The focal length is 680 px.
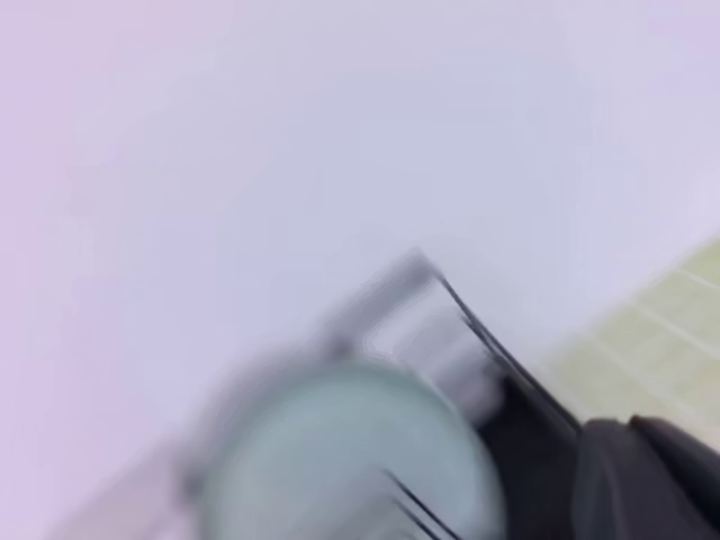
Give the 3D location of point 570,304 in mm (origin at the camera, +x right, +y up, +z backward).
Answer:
(215, -14, -662)

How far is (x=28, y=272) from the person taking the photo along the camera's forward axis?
505 millimetres

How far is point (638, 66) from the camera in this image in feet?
1.870

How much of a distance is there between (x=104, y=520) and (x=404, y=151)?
42.2 cm

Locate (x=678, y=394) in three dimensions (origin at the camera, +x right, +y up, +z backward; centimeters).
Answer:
(26.3, -8.3, -54.7)

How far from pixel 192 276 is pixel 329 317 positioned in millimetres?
123

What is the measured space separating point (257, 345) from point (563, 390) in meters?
0.289

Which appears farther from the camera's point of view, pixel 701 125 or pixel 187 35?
pixel 701 125

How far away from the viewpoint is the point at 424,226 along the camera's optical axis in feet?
1.894

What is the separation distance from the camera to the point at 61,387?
569 mm

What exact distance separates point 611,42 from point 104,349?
479 millimetres

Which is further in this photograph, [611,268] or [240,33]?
[611,268]

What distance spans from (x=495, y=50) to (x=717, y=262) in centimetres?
32.0

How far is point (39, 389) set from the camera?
566mm

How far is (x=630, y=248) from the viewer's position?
65.4 centimetres

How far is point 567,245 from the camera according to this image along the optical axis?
632mm

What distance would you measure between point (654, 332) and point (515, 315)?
4.89 inches

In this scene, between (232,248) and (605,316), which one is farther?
(605,316)

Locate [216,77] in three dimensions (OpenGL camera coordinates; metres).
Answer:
(-0.090, 0.147, -0.473)

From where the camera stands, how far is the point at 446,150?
0.550 meters

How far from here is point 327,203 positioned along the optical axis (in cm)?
54.1
